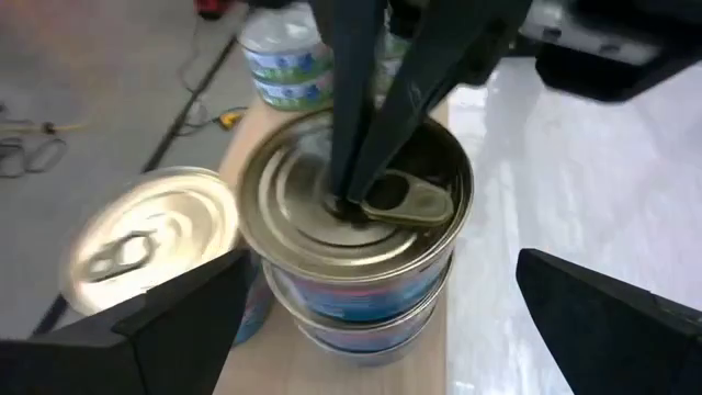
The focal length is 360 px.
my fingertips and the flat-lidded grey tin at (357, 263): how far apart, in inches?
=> 0.4
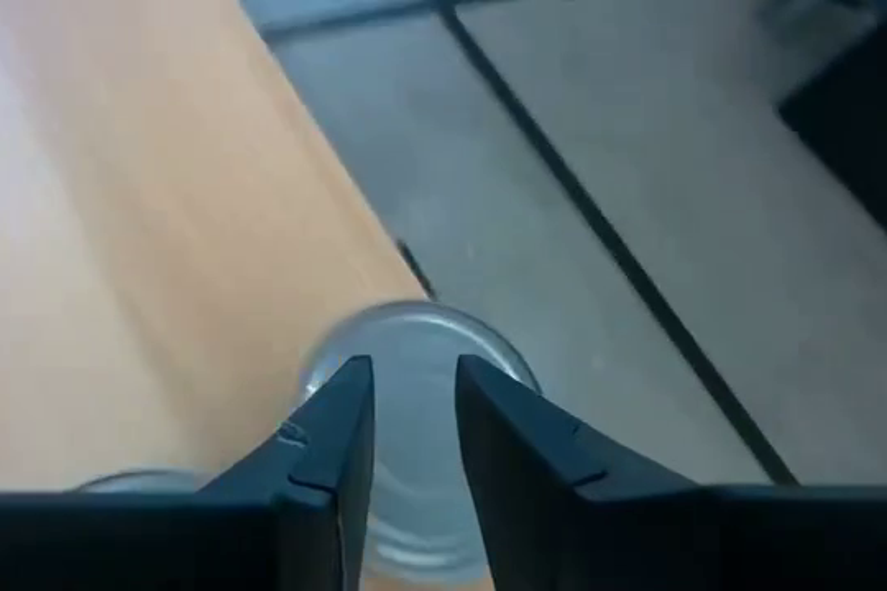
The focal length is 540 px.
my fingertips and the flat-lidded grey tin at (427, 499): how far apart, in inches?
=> 2.3
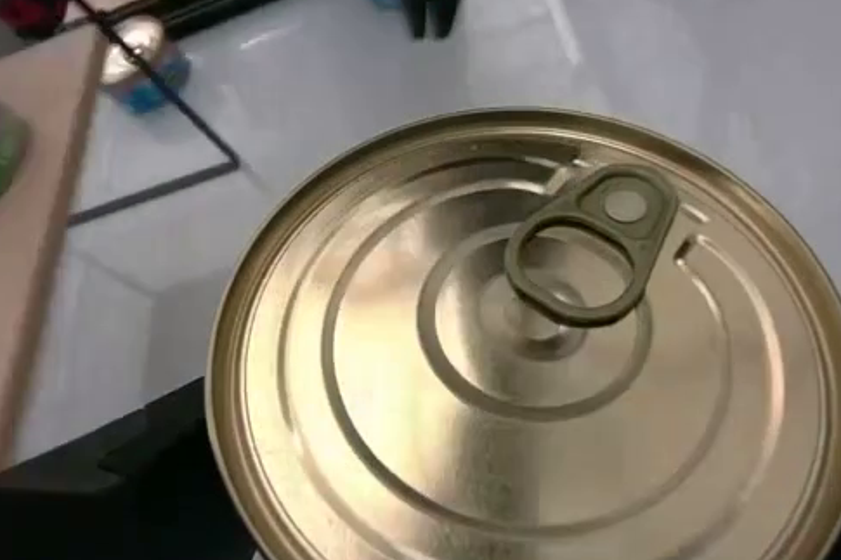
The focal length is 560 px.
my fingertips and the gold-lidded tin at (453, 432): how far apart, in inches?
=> 1.6
